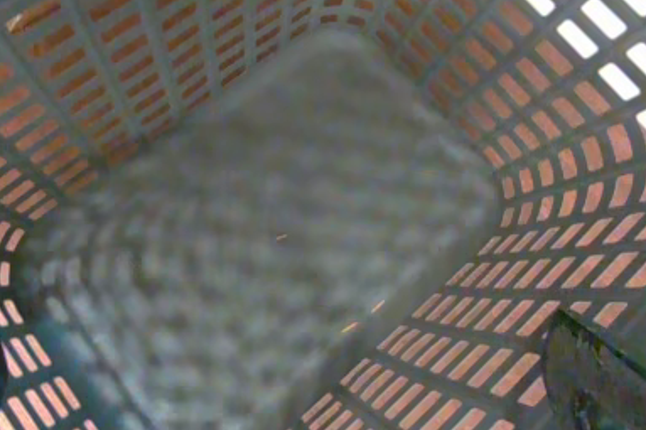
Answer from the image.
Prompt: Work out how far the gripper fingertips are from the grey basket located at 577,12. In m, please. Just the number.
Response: 0.294

